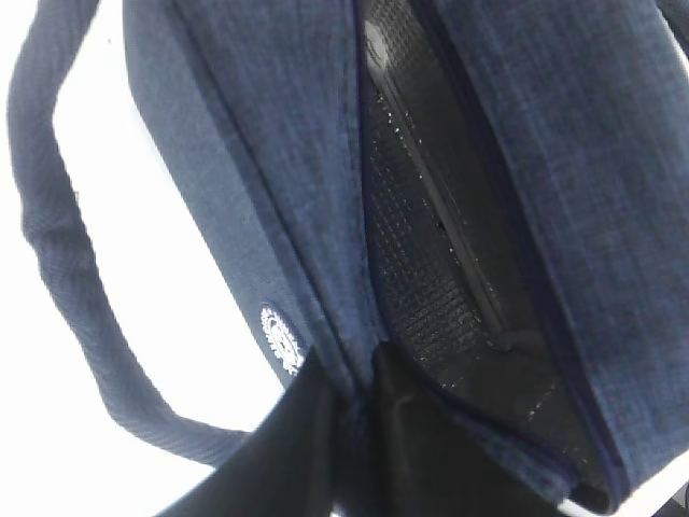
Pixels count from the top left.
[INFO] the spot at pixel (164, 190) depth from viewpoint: 29.2 cm
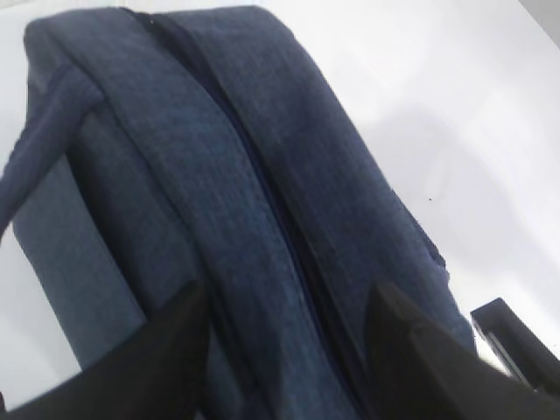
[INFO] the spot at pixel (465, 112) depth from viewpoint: 49.5 cm
